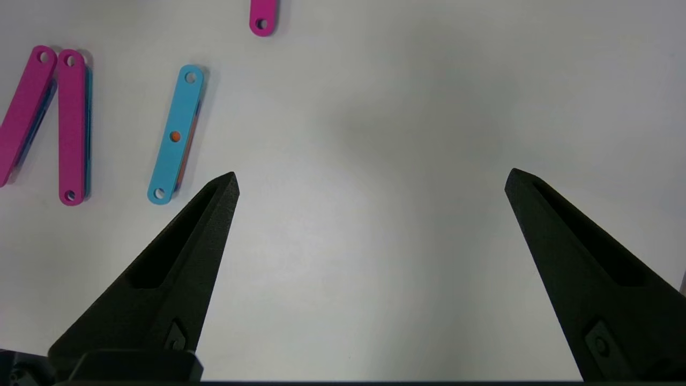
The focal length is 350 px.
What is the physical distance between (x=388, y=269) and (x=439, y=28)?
211 millimetres

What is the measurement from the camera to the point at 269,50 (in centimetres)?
29.4

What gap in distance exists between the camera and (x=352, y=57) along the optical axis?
0.295 meters

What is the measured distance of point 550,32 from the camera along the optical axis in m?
0.292

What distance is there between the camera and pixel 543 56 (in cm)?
29.4

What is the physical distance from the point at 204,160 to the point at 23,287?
206 mm

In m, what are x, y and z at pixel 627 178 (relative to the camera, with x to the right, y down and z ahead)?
(0.247, -0.016, 0.302)

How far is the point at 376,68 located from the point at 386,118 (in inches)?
1.68

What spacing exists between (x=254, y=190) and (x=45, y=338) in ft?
0.791

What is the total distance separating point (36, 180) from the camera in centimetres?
30.7

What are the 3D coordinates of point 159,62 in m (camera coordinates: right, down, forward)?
(-0.158, -0.115, 0.296)

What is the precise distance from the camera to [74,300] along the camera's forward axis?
0.318 metres

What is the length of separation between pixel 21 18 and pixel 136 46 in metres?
0.097

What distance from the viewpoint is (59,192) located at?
0.296 meters

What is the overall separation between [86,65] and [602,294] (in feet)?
1.245

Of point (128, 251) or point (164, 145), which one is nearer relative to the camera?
point (164, 145)

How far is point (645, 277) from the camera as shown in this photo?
0.260 ft

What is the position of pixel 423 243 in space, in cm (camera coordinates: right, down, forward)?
(6.9, 4.0, 30.9)

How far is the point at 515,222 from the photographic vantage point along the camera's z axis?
30.6cm
